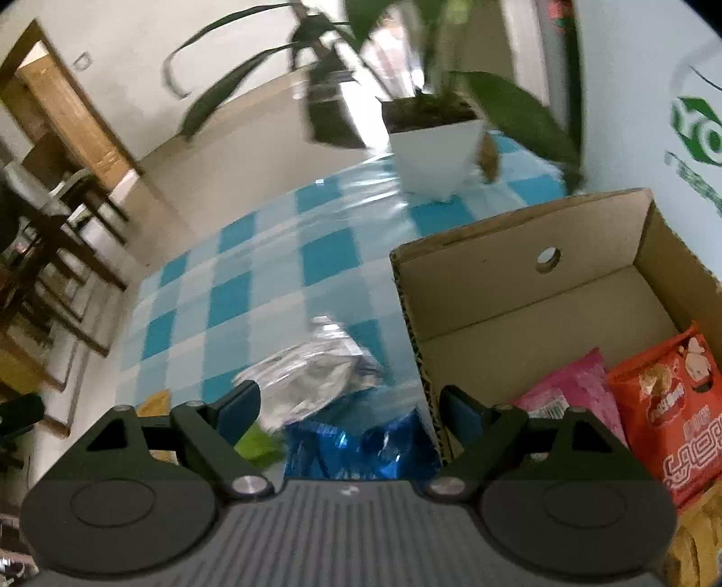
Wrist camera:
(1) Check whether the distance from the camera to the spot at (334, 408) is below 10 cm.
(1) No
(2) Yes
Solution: 1
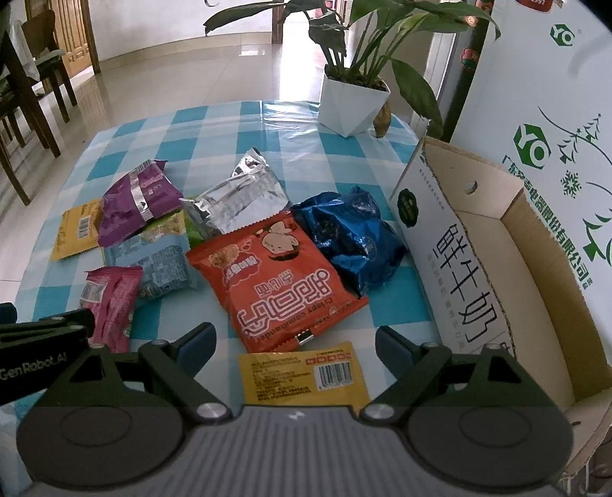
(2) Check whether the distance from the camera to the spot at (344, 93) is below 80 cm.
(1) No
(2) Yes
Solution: 2
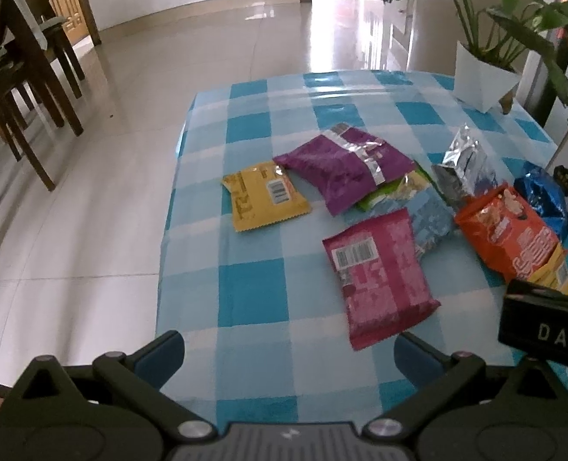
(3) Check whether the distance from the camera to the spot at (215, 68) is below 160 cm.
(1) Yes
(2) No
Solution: 1
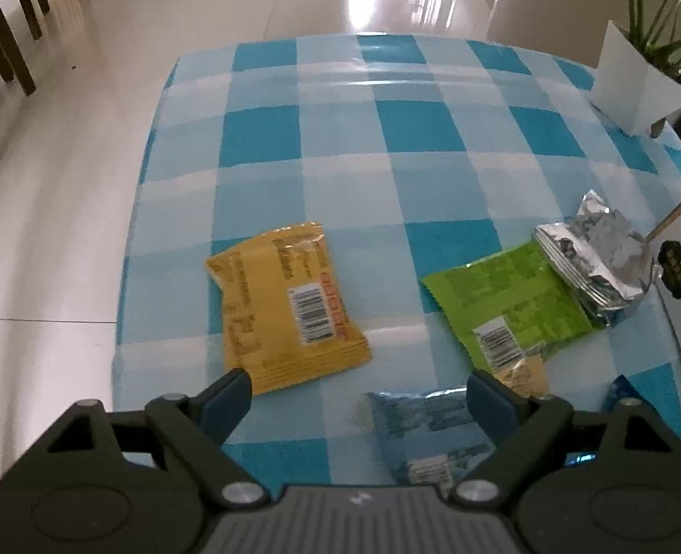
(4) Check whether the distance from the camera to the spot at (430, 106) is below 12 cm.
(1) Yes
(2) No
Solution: 2
